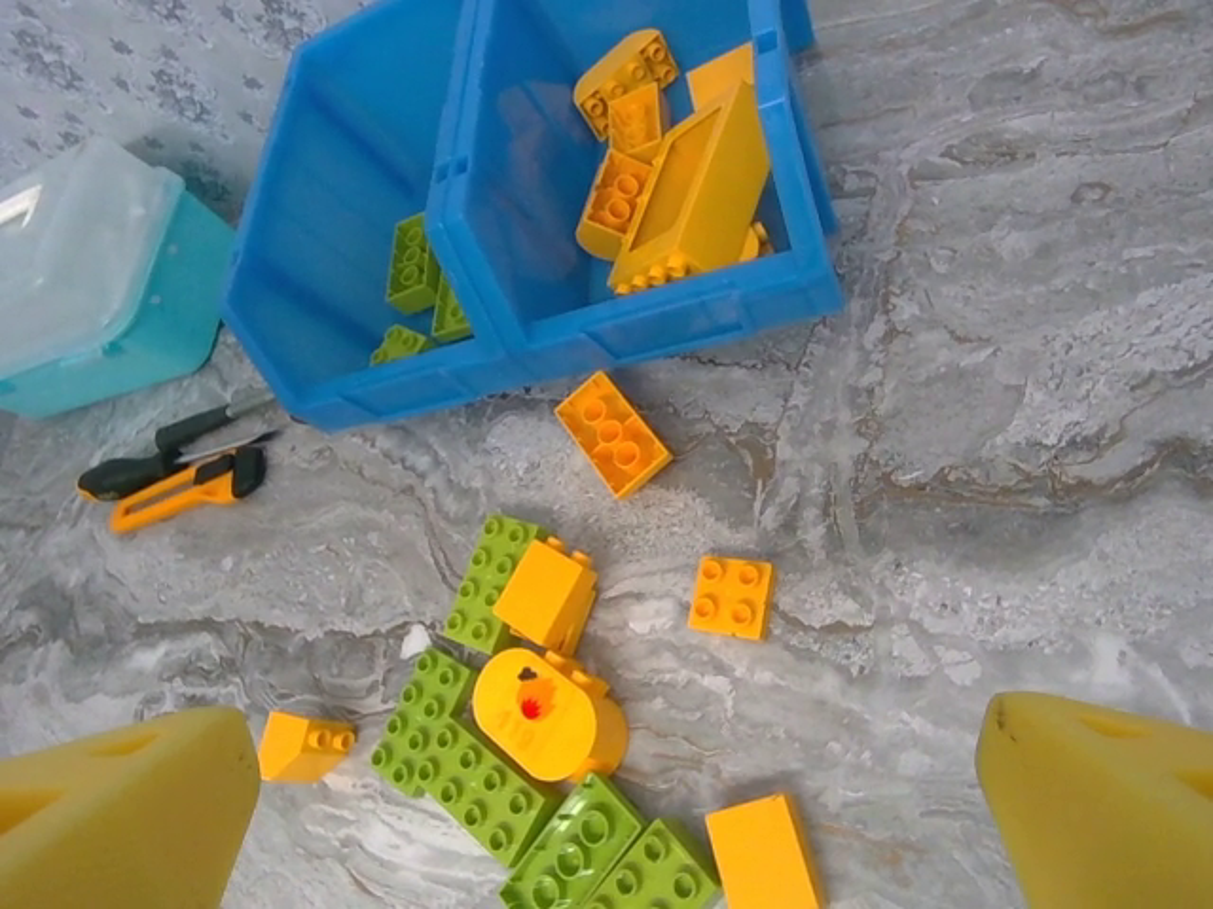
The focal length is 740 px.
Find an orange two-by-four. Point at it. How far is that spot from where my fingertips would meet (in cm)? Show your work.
Where the fingertips would meet: pixel (617, 735), depth ≈ 9.3 cm
Orange two-by-four: pixel (611, 432), depth ≈ 35.7 cm
Forward = object depth - fingertip depth = 35.7 - 9.3 = 26.4 cm
Right of the fingertips ≈ 0.0 cm
Down from the fingertips ≈ -4.6 cm
Total distance = √(forward² + right² + down²) = √(26.4² + 0.0² + (-4.6)²) = 26.8 cm
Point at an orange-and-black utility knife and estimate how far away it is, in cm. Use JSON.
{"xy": [181, 497], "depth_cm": 51.0}
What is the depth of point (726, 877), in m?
0.261
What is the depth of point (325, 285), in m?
0.447
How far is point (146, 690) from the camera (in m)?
0.469
